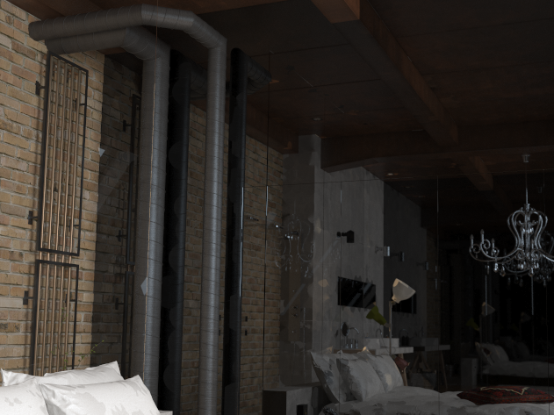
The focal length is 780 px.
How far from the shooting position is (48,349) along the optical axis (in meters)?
3.91

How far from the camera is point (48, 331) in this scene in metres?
3.92

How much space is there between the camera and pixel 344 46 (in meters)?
5.48

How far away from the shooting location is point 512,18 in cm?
505

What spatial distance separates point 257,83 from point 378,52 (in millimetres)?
918

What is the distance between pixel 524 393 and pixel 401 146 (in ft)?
5.79

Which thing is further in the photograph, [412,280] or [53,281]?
[412,280]

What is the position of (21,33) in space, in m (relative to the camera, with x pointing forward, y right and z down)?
(3.86, -1.25, -0.85)

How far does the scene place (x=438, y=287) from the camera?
4.97 metres

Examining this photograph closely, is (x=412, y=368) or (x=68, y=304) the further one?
(x=412, y=368)

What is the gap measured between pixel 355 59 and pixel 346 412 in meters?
2.41

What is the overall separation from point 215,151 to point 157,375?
5.39ft

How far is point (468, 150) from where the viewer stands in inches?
198

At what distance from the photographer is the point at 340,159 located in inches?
211

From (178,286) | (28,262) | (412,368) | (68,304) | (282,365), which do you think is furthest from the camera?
(178,286)

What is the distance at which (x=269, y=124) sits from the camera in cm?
562

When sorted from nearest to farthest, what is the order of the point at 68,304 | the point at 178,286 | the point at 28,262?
the point at 28,262
the point at 68,304
the point at 178,286

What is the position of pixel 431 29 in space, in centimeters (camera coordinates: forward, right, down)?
(525, 104, -119)

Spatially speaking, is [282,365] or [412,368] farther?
[282,365]

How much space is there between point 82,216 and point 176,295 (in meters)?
1.63

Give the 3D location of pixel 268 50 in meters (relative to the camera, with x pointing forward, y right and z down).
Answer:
(5.71, -0.06, -1.14)

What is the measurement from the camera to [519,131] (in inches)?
194

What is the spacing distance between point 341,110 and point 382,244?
0.98 m
